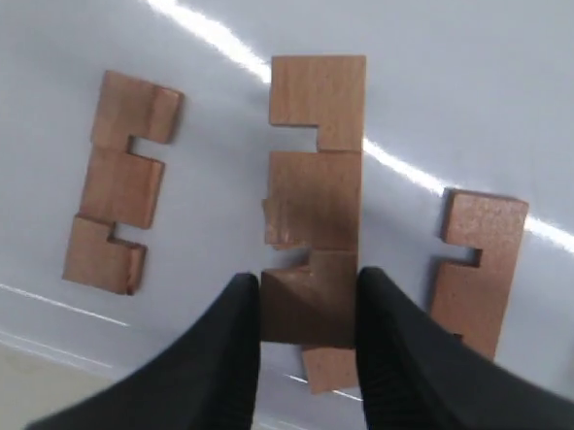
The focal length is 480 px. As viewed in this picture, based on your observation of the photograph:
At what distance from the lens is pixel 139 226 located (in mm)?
171

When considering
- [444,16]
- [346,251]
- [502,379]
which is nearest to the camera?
[502,379]

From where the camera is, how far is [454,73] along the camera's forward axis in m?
0.16

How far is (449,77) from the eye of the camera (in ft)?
0.53

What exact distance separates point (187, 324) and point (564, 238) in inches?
5.49

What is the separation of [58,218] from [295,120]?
0.10 m

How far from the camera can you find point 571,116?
0.16 metres

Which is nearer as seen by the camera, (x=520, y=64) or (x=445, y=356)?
(x=445, y=356)

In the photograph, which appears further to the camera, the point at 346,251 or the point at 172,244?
the point at 172,244

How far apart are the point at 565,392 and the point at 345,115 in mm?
145

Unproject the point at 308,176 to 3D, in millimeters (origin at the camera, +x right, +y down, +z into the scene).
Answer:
(5, -9, 116)

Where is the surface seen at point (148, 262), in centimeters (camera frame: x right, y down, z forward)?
(-5.0, 1.7, 17.5)

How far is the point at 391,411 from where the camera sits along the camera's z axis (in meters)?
0.09

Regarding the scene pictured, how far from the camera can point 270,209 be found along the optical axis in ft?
0.39

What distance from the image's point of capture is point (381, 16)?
6.14 inches

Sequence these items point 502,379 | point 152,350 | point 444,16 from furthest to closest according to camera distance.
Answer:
point 152,350, point 444,16, point 502,379

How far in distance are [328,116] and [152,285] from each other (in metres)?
0.10

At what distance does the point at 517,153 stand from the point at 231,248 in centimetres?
10.5

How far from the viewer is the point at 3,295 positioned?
17.8 centimetres

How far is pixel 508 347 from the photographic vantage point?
0.595 feet

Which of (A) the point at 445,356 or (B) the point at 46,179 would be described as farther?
(B) the point at 46,179

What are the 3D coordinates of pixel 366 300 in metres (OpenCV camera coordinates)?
(0.017, 0.018, 0.102)

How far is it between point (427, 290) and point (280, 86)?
9.9 centimetres
